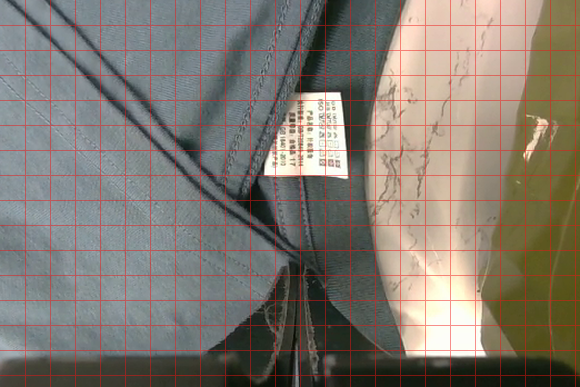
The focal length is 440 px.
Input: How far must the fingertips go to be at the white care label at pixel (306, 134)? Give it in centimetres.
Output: 4.9
